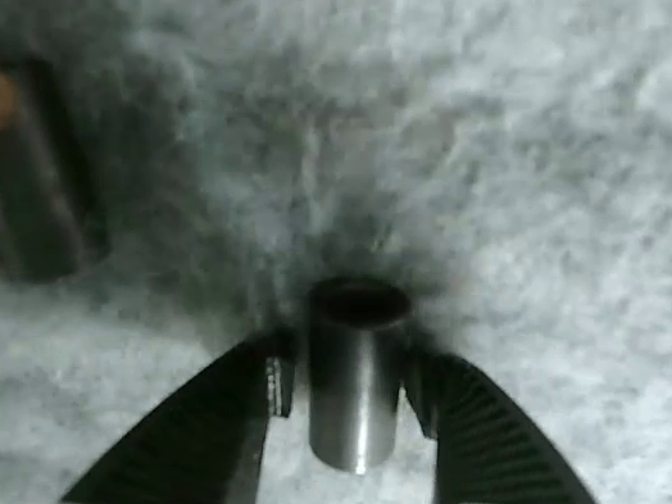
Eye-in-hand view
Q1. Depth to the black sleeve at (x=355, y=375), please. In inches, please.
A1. Its depth is about 4.1 in.

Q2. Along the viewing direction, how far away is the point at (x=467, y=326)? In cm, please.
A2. It's roughly 11.3 cm from the lens.

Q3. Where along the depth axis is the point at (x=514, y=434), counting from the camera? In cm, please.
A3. Estimated at 9.3 cm.

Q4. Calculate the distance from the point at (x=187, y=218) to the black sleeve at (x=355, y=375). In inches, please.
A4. It's about 1.6 in.

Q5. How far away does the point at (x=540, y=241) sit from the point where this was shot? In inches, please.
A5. The point at (x=540, y=241) sits about 4.1 in away.

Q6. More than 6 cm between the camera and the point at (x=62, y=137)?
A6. Yep.

